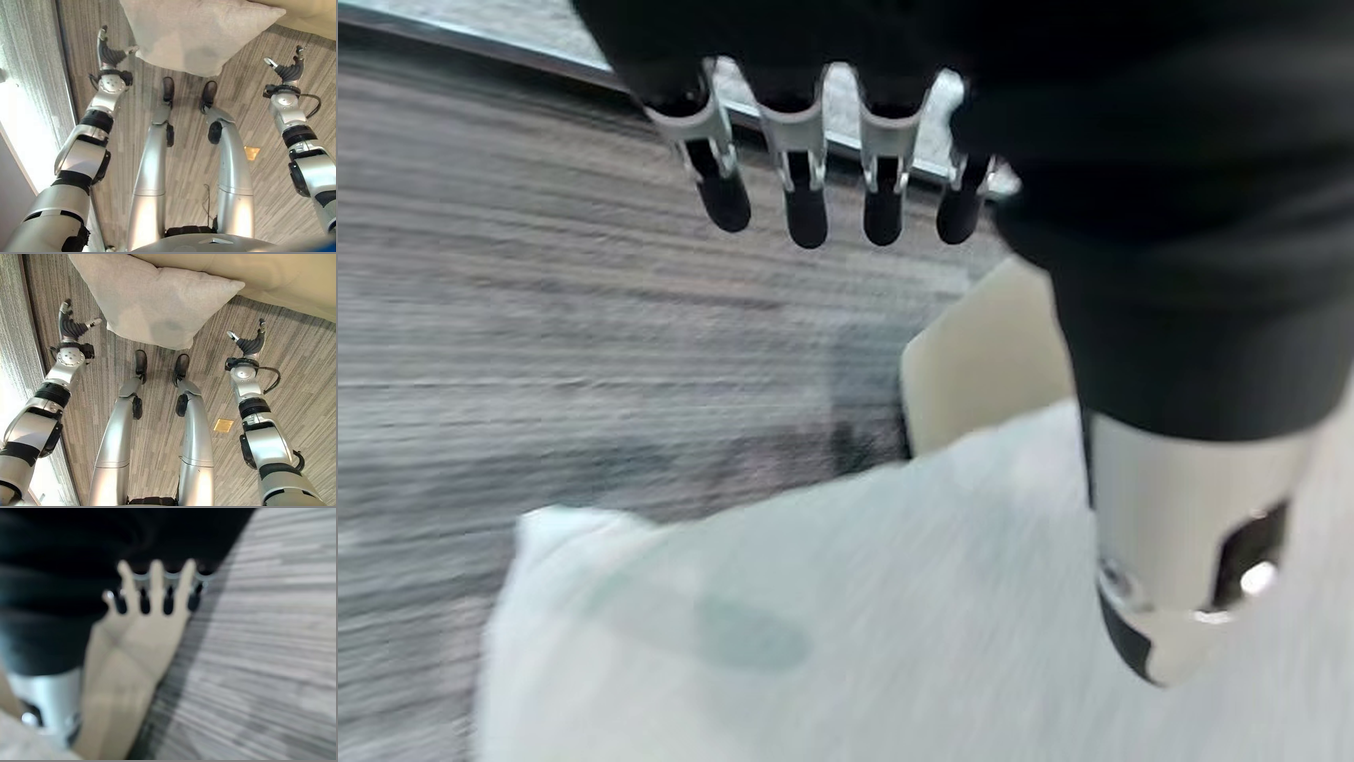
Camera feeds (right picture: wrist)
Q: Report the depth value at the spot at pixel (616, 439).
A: Approximately 55.8 centimetres.
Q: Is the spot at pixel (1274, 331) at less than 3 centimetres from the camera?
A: no
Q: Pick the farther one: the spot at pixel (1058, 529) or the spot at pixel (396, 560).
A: the spot at pixel (396, 560)
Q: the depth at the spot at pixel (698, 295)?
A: Its depth is about 62.8 centimetres.
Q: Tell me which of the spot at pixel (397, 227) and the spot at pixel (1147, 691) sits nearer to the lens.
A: Should be the spot at pixel (1147, 691).
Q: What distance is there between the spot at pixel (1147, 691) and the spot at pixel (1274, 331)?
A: approx 10.9 centimetres
